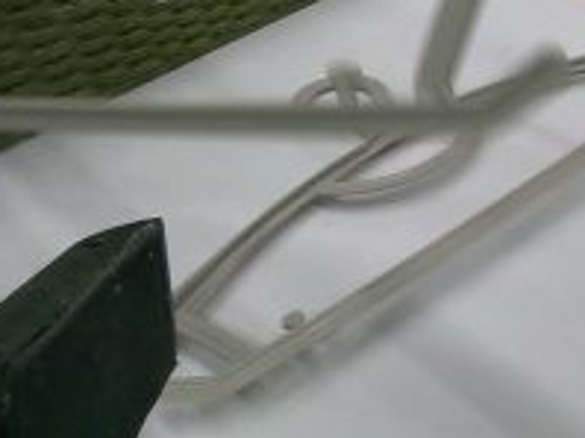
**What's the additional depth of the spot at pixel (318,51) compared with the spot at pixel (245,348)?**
The spot at pixel (318,51) sits 19.6 centimetres further back.

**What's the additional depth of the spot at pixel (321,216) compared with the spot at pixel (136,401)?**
The spot at pixel (321,216) sits 24.9 centimetres further back.

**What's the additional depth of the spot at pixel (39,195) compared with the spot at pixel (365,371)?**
The spot at pixel (39,195) sits 13.8 centimetres further back.

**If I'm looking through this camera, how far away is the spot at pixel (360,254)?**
31.2 centimetres from the camera.

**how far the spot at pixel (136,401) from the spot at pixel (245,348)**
Best guess: 18.3 centimetres.

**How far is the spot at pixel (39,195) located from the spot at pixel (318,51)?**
Roughly 20.8 centimetres in a straight line.

